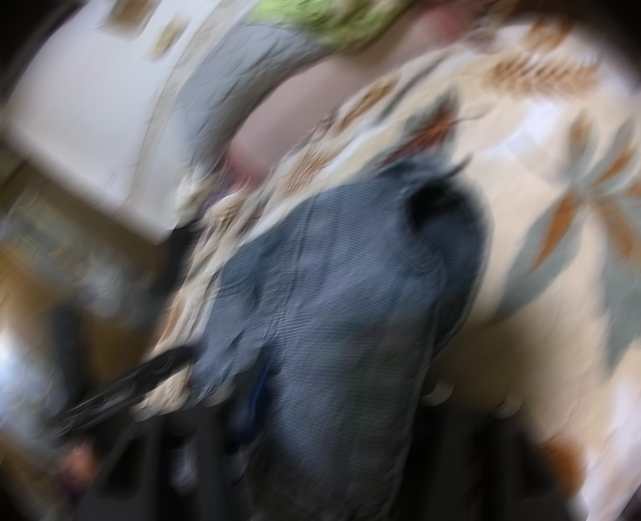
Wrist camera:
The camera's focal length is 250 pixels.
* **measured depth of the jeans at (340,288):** 4.3 inches
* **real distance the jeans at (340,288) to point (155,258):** 59.2 inches
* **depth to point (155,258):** 47.6 inches
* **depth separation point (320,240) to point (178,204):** 26.1 inches
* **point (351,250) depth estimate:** 4.4 inches
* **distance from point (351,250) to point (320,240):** 0.7 inches
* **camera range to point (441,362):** 4.0 inches
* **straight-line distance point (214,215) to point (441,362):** 31.9 inches
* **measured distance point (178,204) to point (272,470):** 37.9 inches
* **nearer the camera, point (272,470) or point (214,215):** point (272,470)
